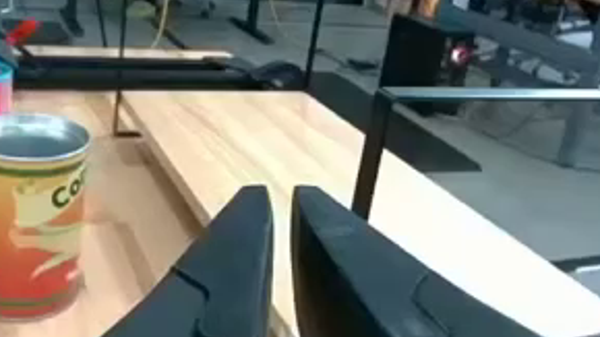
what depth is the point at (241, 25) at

192.7 in, roughly.

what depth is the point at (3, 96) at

22.3 in, roughly.

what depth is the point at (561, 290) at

16.4 in, roughly.

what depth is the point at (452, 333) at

2.6 in, roughly.

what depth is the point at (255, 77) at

32.3 in, roughly.

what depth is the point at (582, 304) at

16.0 in, roughly.

